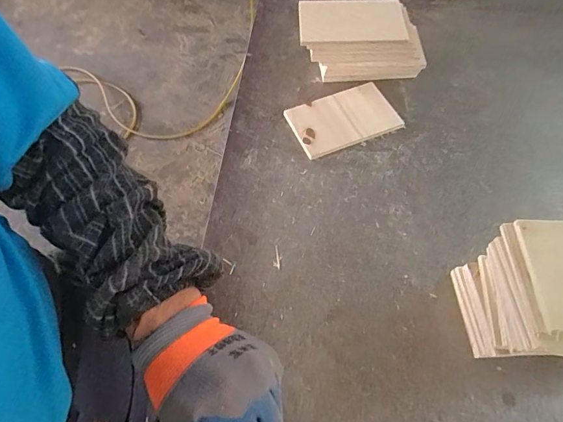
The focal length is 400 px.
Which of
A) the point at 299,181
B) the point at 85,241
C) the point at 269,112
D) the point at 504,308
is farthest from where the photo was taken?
the point at 269,112

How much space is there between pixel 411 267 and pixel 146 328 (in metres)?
0.402

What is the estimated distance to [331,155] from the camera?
0.679 meters

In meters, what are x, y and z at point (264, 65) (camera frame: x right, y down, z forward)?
(-0.035, -0.299, 0.810)

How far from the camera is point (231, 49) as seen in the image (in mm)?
1942

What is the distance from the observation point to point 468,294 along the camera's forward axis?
0.523 meters

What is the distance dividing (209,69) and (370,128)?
149.5 cm

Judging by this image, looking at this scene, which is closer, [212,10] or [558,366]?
[558,366]

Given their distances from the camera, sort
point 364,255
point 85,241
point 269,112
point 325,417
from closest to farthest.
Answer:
point 85,241
point 325,417
point 364,255
point 269,112

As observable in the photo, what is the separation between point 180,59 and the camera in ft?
6.422

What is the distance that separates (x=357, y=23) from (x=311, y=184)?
297 mm

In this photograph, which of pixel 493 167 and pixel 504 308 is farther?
pixel 493 167

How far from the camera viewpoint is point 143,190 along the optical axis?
34.4 centimetres

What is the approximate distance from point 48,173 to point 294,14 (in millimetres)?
731

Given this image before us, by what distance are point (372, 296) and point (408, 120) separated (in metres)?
0.343

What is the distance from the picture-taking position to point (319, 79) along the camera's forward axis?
2.545ft

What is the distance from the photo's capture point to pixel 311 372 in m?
0.511

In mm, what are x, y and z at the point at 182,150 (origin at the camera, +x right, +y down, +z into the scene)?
(-412, -253, 1645)

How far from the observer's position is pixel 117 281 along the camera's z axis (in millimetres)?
301

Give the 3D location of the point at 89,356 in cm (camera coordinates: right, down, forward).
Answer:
(-17.3, 13.0, 35.9)

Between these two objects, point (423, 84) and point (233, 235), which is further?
point (423, 84)

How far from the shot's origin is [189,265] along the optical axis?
32.4 centimetres

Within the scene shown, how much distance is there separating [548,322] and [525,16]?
898 mm
